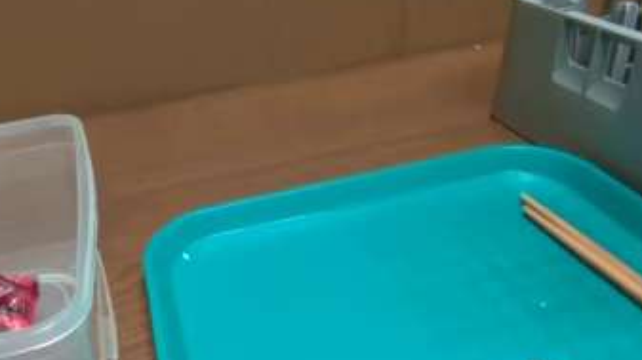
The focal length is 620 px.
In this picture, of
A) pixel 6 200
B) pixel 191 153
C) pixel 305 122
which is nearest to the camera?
pixel 6 200

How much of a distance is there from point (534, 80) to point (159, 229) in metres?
0.31

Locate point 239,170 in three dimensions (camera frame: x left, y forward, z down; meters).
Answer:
(0.065, 0.479, -0.007)

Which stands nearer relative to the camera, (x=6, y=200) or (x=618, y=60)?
(x=6, y=200)

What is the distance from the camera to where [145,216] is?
0.43 meters

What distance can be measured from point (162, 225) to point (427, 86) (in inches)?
11.81

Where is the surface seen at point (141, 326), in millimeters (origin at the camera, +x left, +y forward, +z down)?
(100, 336, 82)

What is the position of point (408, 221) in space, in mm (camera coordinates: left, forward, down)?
(-54, 416, 27)

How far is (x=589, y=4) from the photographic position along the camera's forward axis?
553 mm

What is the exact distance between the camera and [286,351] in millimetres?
322

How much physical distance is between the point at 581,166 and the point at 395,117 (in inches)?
6.18

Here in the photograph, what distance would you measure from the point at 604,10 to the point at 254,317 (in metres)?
0.40

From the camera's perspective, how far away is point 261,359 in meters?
0.32

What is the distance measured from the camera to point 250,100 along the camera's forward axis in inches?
23.25

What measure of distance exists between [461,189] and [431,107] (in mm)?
136

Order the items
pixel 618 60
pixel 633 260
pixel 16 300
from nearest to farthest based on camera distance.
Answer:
pixel 16 300 < pixel 633 260 < pixel 618 60

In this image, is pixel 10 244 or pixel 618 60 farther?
pixel 618 60

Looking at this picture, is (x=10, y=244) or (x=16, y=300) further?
(x=10, y=244)

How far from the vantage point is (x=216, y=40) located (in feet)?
1.93

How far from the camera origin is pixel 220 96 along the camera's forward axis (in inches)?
23.69

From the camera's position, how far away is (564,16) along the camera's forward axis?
18.49 inches

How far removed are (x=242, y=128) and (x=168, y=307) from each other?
232 mm

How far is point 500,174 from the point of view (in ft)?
1.51
